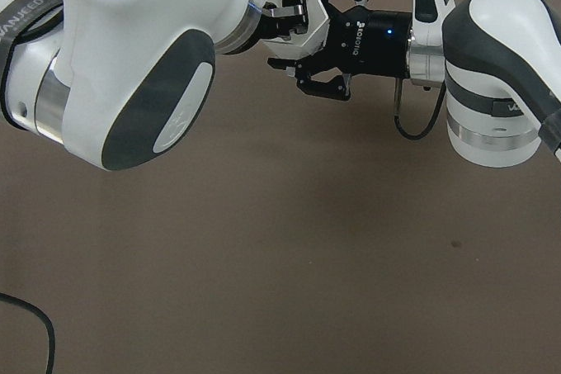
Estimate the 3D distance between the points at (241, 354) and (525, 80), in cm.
61.5
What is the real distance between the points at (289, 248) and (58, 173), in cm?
36.1
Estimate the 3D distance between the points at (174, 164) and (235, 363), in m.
0.305
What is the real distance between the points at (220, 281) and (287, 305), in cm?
10.5
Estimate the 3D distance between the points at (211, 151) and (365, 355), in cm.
37.6
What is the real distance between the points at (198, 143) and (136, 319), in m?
0.271
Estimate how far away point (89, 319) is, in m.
0.814
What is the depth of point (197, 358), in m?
0.818
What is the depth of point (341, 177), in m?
0.843
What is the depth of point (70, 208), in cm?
83.6
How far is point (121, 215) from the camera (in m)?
0.837
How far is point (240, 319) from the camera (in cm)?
82.0
